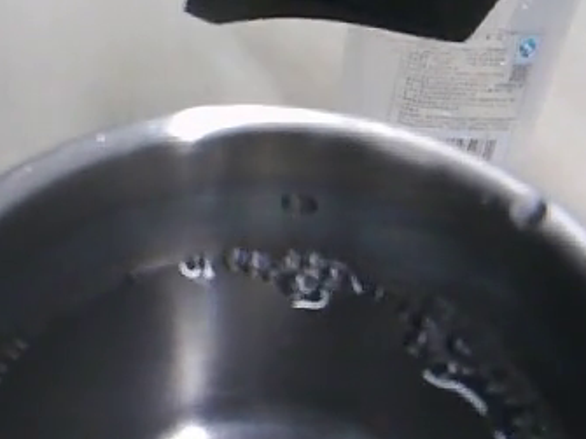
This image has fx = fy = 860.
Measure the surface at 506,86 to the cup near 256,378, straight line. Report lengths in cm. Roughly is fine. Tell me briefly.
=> Straight line: 20 centimetres.
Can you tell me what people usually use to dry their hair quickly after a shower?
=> A hair dryer.
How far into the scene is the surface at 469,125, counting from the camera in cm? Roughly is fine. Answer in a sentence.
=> The surface at 469,125 sits about 29 centimetres away.
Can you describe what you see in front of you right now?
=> I'm looking down into a shiny metal container with what look like bubbles or droplets along its inner wall. Behind it is a pale surface and a translucent container with a printed label and a barcode. Something black pokes in at the top of the view.
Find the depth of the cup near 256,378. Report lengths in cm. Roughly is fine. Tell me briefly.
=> Roughly 10 centimetres from the viewpoint.
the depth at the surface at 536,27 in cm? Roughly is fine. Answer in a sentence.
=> It's about 27 centimetres away.
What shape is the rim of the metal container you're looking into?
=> The rim is round.
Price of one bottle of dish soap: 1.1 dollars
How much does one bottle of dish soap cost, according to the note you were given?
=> One bottle of dish soap costs 1.1 dollars.
